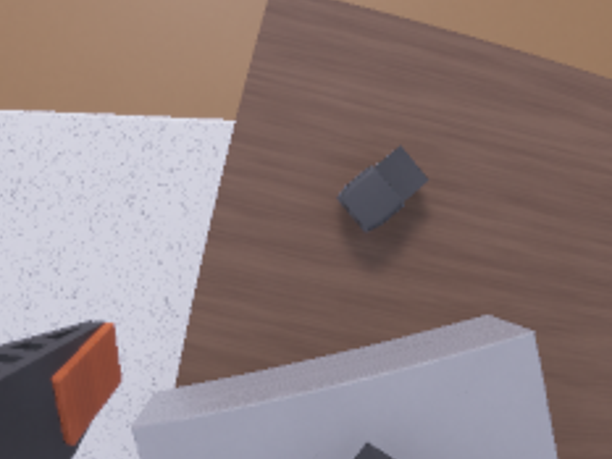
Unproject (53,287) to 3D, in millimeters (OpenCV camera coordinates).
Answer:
(-110, 26, 283)

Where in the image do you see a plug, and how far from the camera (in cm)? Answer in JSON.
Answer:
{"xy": [382, 190], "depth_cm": 27.4}

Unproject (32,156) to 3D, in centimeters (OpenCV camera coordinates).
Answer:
(-12.0, -3.0, 28.2)

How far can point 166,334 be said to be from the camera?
286 millimetres

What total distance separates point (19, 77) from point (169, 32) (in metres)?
0.255

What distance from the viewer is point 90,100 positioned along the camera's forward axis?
39.86 inches

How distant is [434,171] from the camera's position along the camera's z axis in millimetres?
291

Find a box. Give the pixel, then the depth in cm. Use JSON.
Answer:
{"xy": [345, 402], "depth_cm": 23.3}

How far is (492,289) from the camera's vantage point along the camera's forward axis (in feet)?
0.959

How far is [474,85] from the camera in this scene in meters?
0.292

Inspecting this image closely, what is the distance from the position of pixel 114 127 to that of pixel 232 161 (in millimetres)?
54

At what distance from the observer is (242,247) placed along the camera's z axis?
286mm

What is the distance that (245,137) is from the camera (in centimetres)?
28.6

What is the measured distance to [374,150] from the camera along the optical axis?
0.290 meters
